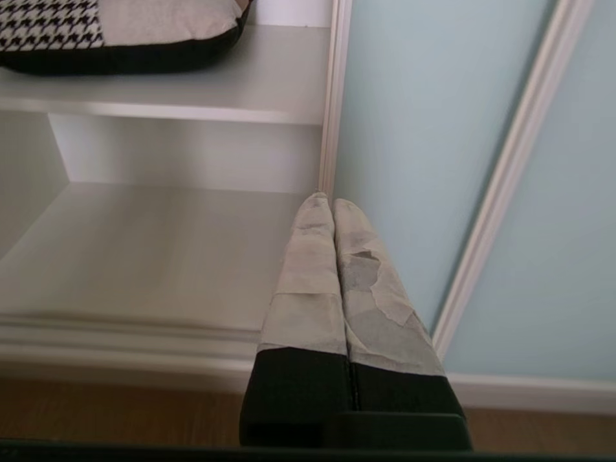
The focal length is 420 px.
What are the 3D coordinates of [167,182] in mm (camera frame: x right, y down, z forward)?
(-375, -130, 1104)

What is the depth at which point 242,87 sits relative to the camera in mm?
565

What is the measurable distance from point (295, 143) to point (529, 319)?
0.617 m

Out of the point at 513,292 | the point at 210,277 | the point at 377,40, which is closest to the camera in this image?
the point at 377,40

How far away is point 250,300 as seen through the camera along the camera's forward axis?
835 mm

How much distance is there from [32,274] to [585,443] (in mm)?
1105

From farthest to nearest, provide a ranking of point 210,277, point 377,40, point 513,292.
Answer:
point 210,277, point 513,292, point 377,40

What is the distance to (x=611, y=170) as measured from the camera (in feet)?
1.562

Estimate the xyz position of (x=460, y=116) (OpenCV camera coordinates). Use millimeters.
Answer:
(166, -125, 463)

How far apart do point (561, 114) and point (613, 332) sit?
0.407 m

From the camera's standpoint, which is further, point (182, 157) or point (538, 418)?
point (182, 157)

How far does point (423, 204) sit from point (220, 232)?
560 mm

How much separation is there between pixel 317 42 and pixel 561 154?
444mm

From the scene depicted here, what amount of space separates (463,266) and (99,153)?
3.016ft

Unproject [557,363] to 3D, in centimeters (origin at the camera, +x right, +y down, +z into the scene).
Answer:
(41.3, 22.0, 70.7)

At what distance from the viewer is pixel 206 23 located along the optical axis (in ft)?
1.667

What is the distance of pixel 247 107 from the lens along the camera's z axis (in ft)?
1.694

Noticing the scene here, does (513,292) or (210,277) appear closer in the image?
(513,292)

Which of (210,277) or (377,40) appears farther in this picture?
(210,277)

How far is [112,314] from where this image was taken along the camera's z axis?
0.807m

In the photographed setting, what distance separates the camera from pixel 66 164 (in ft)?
3.551

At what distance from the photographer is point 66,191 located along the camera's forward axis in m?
1.073

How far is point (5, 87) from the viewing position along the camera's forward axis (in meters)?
0.562
